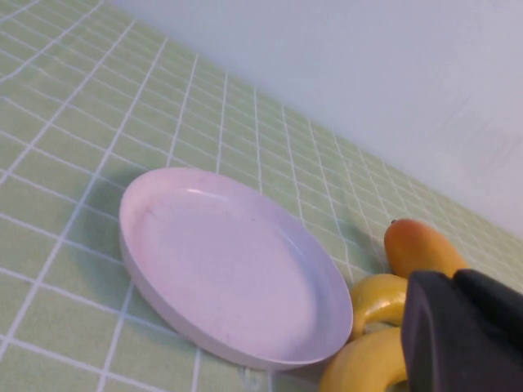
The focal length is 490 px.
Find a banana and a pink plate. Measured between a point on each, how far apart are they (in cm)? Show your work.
Banana: at (378, 294), depth: about 39.1 cm
Pink plate: at (222, 261), depth: about 36.5 cm
Difference across the image: about 12.4 cm
Depth difference = 39.1 - 36.5 = 2.6 cm
Straight-line distance = sqrt(difference across the image^2 + depth difference^2) = sqrt(12.4^2 + 2.6^2) = 12.7 cm
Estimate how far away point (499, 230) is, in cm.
87.7
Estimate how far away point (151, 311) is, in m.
0.293
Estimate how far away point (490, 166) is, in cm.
82.7
